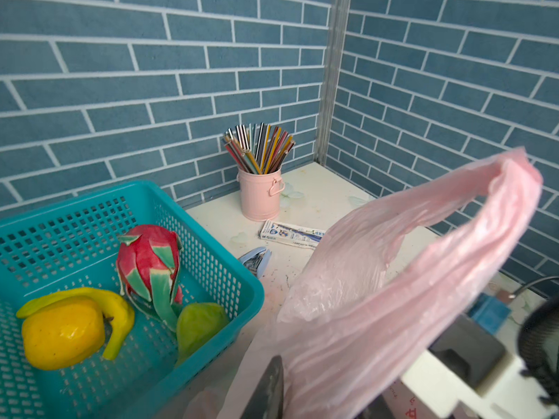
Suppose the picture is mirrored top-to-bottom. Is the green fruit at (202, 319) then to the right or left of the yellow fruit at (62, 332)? Right.
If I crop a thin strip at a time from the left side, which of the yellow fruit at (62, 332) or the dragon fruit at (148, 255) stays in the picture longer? The dragon fruit.
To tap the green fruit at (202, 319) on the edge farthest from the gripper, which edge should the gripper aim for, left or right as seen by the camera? Left.
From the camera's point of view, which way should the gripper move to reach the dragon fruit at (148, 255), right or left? Left.
